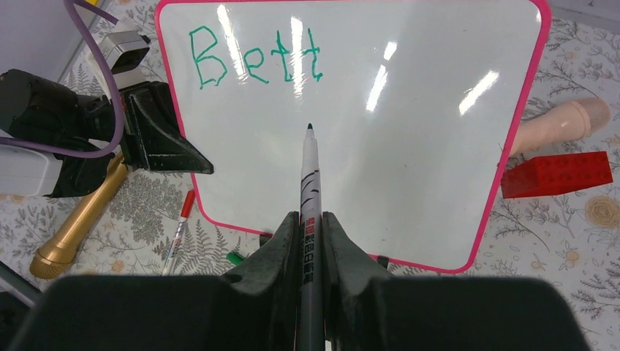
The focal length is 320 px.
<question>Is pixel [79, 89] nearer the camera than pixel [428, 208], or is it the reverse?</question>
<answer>Pixel [428, 208].</answer>
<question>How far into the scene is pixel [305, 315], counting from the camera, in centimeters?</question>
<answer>9.7 cm.</answer>
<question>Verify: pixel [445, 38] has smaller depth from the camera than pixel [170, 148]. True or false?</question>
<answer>True.</answer>
